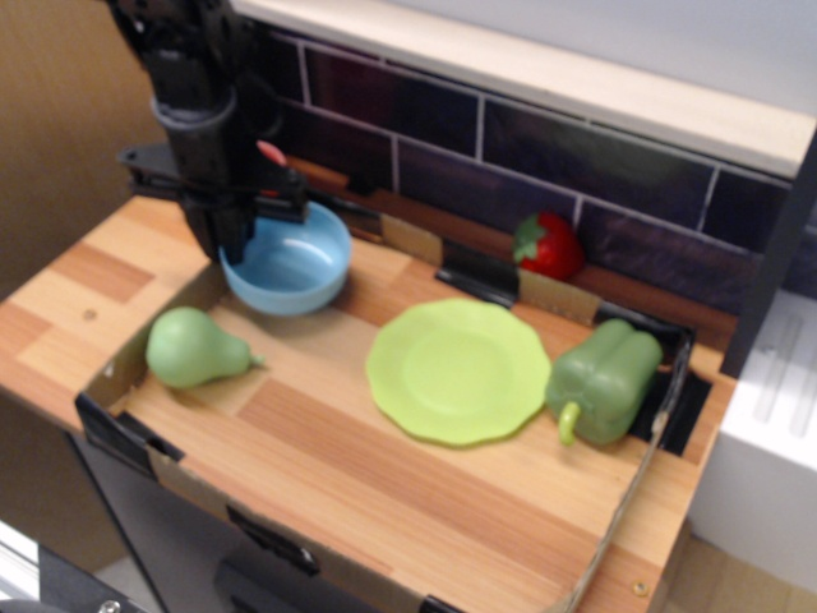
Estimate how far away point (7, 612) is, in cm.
25.7
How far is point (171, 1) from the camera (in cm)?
29.8
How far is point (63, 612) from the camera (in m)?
0.257
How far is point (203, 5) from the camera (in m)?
0.314
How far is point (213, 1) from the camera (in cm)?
32.0
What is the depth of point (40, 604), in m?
0.259
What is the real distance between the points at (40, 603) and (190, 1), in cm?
22.6
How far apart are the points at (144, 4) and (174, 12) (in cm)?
1.1
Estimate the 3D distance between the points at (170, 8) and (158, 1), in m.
0.008
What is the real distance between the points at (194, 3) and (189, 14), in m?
0.010
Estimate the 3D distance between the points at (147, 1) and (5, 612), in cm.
22.9
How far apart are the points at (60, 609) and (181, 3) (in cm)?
22.2
